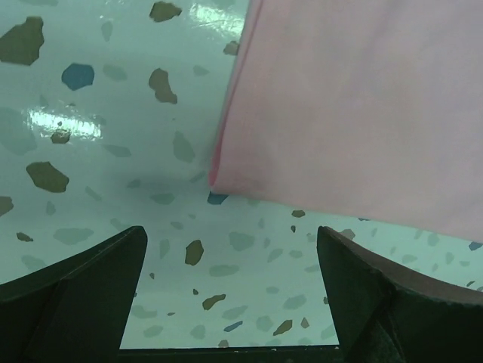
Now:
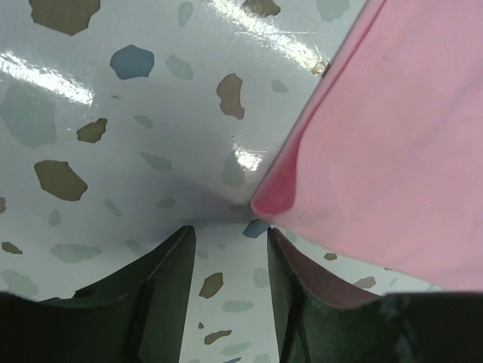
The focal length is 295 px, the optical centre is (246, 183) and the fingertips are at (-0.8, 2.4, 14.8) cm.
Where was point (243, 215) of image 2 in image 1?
[202, 185]
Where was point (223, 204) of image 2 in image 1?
[182, 178]
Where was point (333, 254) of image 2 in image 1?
[300, 211]
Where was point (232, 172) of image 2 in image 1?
[181, 149]
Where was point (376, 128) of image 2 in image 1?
[300, 89]
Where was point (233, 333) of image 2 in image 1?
[228, 297]
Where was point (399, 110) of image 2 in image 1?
[316, 68]
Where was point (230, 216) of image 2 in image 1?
[192, 188]
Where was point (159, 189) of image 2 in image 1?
[125, 172]
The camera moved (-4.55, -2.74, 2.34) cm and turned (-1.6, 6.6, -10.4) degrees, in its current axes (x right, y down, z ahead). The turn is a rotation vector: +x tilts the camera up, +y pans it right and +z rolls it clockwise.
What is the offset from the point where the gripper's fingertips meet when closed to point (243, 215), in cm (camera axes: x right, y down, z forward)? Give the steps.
Same point in image 1: (202, 185)
Lens distortion: small
Corrected for the turn = (202, 185) rotated by (1.6, -6.6, 10.4) degrees = (168, 165)
Disparity in x = 168 - 243 = -75 px
Pixels from centre = 168 - 246 = -78 px
Depth = (focal length * move right - pixels from centre * move ahead) / disparity = (295 * (-4.55) - (-78) * 2.34) / (-75) = (-1342.25 - (-182.52)) / (-75) = -1159.73 / (-75) = 15.5 cm
Right of the camera = (x - centre x) * depth / focal length = (243 - 246) * 15.5 / 295 = -0.2 cm
Down from the camera = (y - centre y) * depth / focal length = (215 - 183) * 15.5 / 295 = 1.7 cm
From the fingertips = (right, down, depth) - fingertips = (-0.2, 1.7, 15.5) - (-0.8, 2.4, 14.8) = (0.6, -0.7, 0.7) cm
Between the fingers? maybe
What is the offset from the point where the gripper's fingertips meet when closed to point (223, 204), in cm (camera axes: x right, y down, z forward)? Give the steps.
Same point in image 1: (182, 178)
Lens distortion: small
Corrected for the turn = (182, 178) rotated by (1.6, -6.6, 10.4) degrees = (148, 154)
Disparity in x = 148 - 223 = -75 px
Pixels from centre = 148 - 246 = -98 px
Depth = (focal length * move right - pixels from centre * move ahead) / disparity = (295 * (-4.55) - (-98) * 2.34) / (-75) = (-1342.25 - (-229.32)) / (-75) = -1112.93 / (-75) = 14.8 cm
Right of the camera = (x - centre x) * depth / focal length = (223 - 246) * 14.8 / 295 = -1.2 cm
Down from the camera = (y - centre y) * depth / focal length = (204 - 183) * 14.8 / 295 = 1.1 cm
From the fingertips = (right, down, depth) - fingertips = (-1.2, 1.1, 14.8) - (-0.8, 2.4, 14.8) = (-0.4, -1.3, 0.0) cm
Between the fingers? maybe
